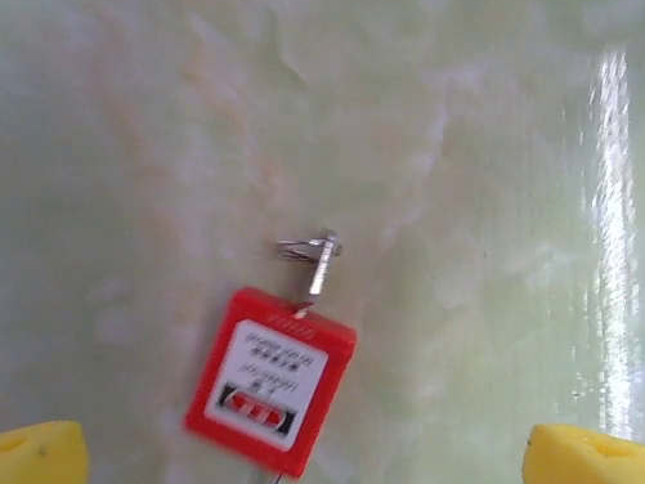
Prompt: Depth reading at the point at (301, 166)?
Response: 16.6 centimetres

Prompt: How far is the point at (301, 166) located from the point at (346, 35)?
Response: 4.5 centimetres

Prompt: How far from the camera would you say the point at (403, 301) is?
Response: 16.2 centimetres

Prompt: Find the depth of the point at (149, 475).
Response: 16.7 centimetres

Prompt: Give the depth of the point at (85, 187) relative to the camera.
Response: 17.2 centimetres

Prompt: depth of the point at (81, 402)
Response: 17.0 centimetres

